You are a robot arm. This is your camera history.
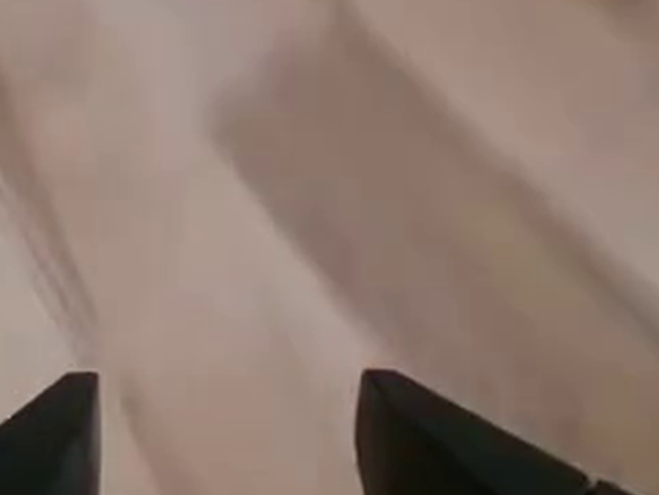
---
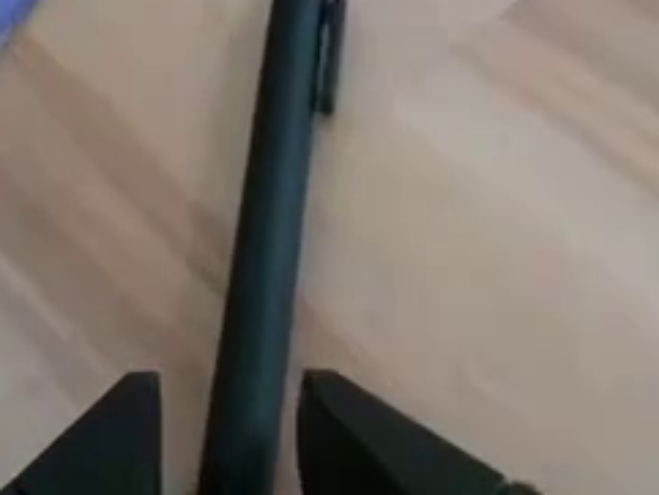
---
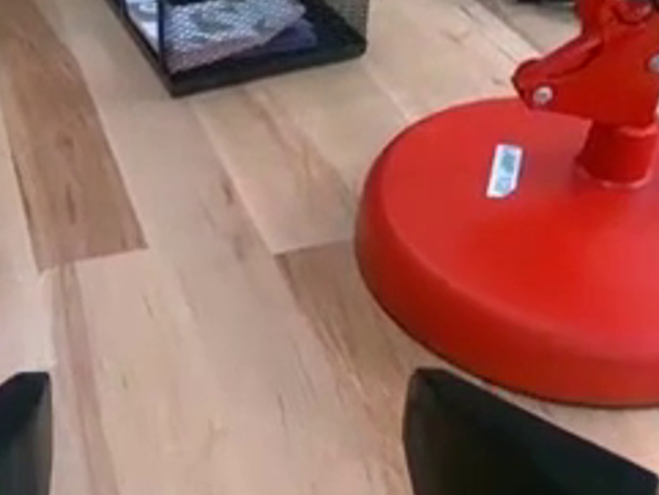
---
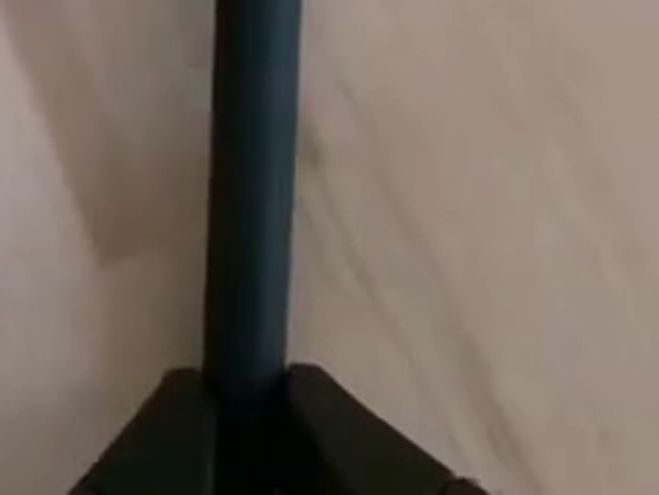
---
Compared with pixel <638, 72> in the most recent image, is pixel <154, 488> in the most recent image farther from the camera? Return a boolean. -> False
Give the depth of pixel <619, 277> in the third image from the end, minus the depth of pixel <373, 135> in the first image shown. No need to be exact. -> -5 cm
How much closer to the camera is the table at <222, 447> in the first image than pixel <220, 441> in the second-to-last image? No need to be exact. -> 10 cm
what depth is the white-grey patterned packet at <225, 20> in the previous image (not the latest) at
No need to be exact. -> 43 cm
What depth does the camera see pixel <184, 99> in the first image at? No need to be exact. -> 20 cm
